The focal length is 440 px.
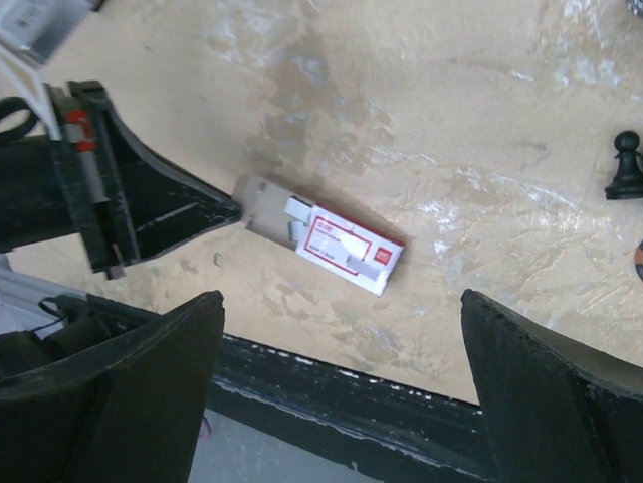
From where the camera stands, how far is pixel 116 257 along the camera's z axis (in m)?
0.255

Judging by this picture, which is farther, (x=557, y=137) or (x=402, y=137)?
(x=402, y=137)

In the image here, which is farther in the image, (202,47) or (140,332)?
(202,47)

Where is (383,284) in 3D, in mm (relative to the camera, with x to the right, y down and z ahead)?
(43, 30, 303)

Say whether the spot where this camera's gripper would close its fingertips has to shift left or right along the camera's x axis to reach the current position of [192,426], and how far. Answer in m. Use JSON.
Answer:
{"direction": "left", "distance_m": 0.041}

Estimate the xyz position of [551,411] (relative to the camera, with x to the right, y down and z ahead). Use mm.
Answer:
(45, 33, 83)

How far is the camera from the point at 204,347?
0.130 metres

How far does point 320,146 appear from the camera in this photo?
30.4 cm

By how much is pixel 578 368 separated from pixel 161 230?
0.257m

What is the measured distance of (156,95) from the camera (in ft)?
1.220

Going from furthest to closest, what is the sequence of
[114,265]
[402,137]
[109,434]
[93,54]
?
[93,54], [402,137], [114,265], [109,434]

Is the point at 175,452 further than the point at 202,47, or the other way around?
the point at 202,47

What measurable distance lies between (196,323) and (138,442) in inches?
1.50

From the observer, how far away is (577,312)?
25.2 centimetres

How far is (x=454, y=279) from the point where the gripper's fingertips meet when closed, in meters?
0.163

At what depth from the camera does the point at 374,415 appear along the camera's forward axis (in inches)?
14.61

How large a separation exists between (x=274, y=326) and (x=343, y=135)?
0.193m

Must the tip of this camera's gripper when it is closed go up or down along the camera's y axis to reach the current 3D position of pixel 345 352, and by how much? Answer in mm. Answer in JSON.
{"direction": "down", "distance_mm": 66}

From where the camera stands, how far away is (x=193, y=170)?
1.253ft

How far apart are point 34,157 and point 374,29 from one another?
19.7 cm

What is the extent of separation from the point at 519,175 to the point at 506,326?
16.1 centimetres

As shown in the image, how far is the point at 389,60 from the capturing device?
257 mm

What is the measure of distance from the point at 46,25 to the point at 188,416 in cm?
17.7

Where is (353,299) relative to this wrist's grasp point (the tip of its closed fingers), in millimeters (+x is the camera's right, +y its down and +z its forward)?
(19, 17, 193)

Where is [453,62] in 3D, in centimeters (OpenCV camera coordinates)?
(7.3, -9.9, 23.8)

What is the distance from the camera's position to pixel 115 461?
0.082 meters

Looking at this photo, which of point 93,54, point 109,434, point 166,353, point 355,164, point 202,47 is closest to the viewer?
point 109,434
